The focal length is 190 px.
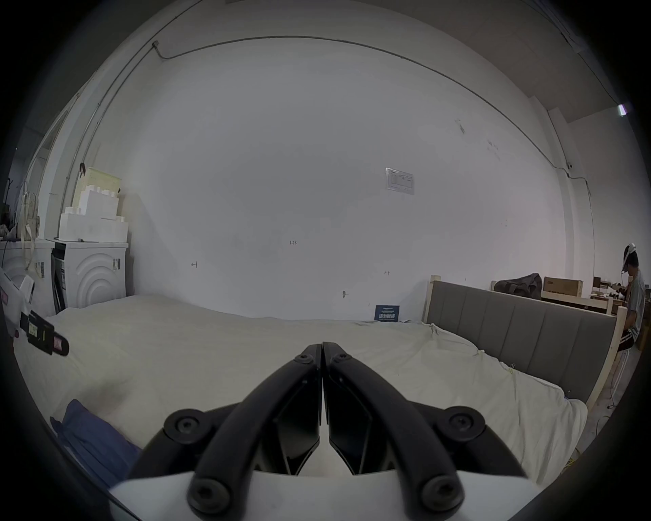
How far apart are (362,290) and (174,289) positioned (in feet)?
4.189

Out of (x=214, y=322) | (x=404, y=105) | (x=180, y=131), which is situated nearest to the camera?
(x=214, y=322)

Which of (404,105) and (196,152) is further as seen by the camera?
(404,105)

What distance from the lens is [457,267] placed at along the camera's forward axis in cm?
128.6

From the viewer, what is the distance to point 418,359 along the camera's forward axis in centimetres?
65.5

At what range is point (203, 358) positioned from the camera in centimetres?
51.8

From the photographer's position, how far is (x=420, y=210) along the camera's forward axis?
1232 mm

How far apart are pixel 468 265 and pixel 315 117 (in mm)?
1632

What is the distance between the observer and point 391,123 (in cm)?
118.5

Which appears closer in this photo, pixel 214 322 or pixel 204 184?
pixel 214 322

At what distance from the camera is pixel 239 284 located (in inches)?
43.40

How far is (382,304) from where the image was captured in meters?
1.215

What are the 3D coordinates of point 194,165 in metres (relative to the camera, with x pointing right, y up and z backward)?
(-0.907, 0.661, -1.031)

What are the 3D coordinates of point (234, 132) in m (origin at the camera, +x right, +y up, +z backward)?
(-0.638, 0.896, -1.053)

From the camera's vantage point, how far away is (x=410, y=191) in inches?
47.94

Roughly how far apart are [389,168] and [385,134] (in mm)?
291

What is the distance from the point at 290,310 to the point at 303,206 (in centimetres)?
64.1
